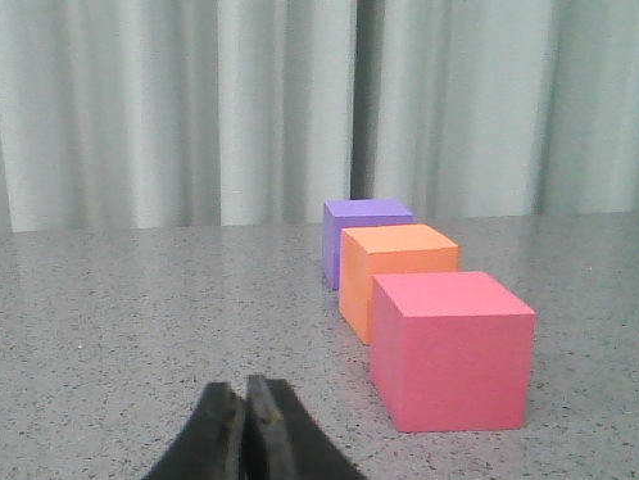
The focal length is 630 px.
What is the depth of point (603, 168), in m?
0.734
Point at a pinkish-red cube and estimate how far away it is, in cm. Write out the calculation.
Pixel: (452, 343)
Edge pixels: (371, 352), (531, 352)
Span in pixels = 531 - 371 = 160 px
True span ≈ 8.0 cm
Depth = focal length * true span / span in pixels = 630 * 8.0 / 160 = 31.5 cm
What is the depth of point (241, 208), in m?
0.712
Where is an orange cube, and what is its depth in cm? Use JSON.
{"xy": [400, 249], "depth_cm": 38.3}
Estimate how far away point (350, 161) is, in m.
0.713
